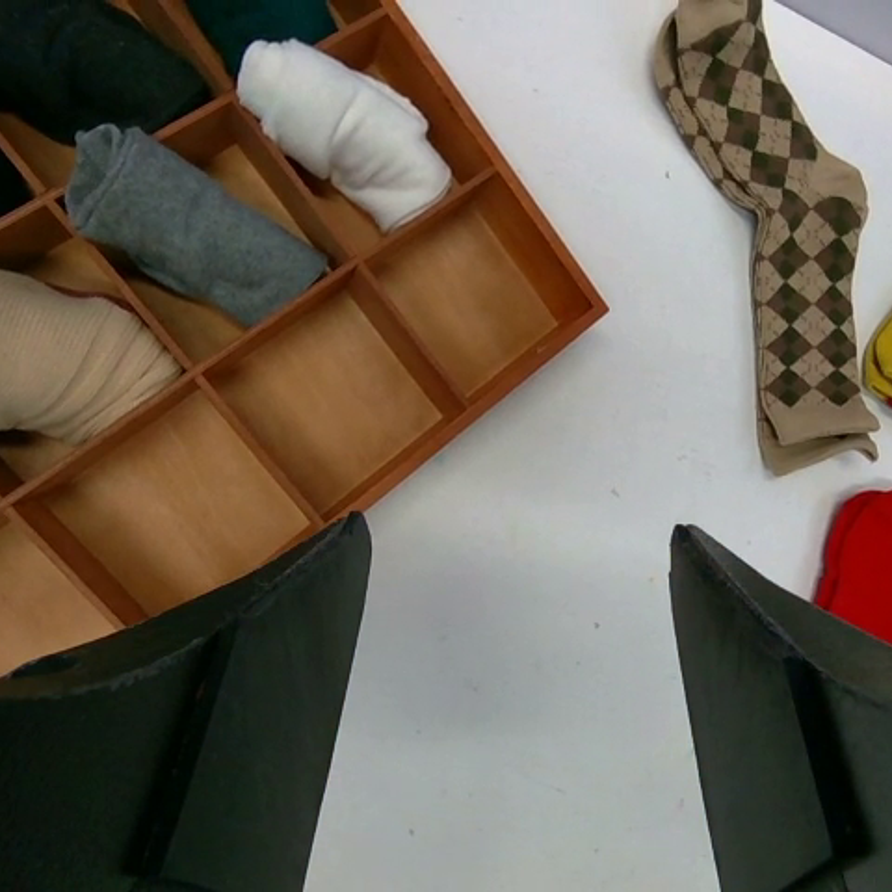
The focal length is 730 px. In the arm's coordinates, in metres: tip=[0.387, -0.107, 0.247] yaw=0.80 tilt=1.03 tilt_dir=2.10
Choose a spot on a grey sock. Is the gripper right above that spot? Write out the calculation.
Grey sock: at (138, 199)
Going straight down, the gripper lands at: (350, 521)
Error right in the picture ≈ -0.093 m
Error up in the picture ≈ 0.122 m
Picture right, in the arm's axes = (cos(yaw), sin(yaw)) = (cos(0.80), sin(0.80)) = (0.697, 0.717)
Picture up, in the arm's axes = (-sin(yaw), cos(yaw)) = (-0.717, 0.697)
Move = error right · picture right + error up · picture up = -0.093 · (0.697, 0.717) + 0.122 · (-0.717, 0.697) = (-0.152, 0.018) m
New position = tip + move = (0.387, -0.107) + (-0.152, 0.018) = (0.235, -0.089) m
Length of the move = √((-0.152)² + 0.018²) = 0.153 m
Lined up (within 0.02 m)? 0.153 ≥ 0.02, so no
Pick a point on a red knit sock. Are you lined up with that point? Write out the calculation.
Red knit sock: at (853, 506)
Going straight down, the gripper lands at: (350, 521)
Error right in the picture ≈ 0.324 m
Error up in the picture ≈ 0.011 m
Picture right, in the arm's axes = (cos(yaw), sin(yaw)) = (cos(0.80), sin(0.80)) = (0.697, 0.717)
Picture up, in the arm's axes = (-sin(yaw), cos(yaw)) = (-0.717, 0.697)
Move = error right · picture right + error up · picture up = 0.324 · (0.697, 0.717) + 0.011 · (-0.717, 0.697) = (0.218, 0.240) m
New position = tip + move = (0.387, -0.107) + (0.218, 0.240) = (0.605, 0.133) m
Length of the move = √(0.218² + 0.240²) = 0.324 m
Lined up (within 0.02 m)? 0.324 ≥ 0.02, so no
